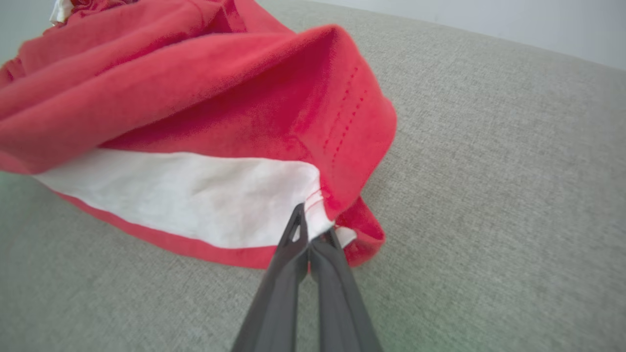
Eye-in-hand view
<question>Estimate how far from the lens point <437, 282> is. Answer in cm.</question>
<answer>The depth is 9.3 centimetres.</answer>
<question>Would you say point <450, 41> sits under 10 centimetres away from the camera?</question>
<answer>No</answer>
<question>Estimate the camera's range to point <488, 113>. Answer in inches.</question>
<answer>Maybe 5.5 inches.</answer>
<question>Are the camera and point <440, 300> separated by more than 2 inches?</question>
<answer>Yes</answer>
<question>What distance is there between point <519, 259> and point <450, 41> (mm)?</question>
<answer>About 178 millimetres apart.</answer>
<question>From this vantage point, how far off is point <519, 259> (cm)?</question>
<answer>9.5 centimetres, roughly.</answer>
